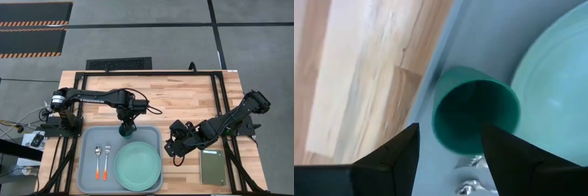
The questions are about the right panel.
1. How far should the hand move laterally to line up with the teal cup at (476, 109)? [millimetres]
46 millimetres to the right
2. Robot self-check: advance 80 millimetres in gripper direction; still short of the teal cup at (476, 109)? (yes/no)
yes
